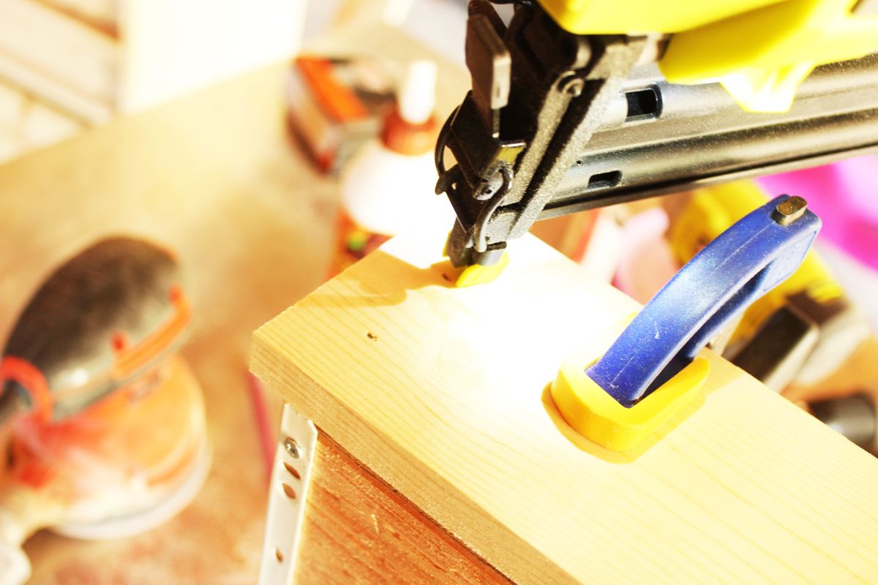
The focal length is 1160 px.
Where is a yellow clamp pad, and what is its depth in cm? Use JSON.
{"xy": [614, 414], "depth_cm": 46.7}
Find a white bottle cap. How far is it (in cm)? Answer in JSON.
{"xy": [418, 92], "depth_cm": 69.8}
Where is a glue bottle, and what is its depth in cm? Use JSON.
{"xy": [394, 175], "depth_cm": 70.3}
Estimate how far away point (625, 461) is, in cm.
47.2
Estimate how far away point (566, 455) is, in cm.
46.9
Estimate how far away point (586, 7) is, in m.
0.402
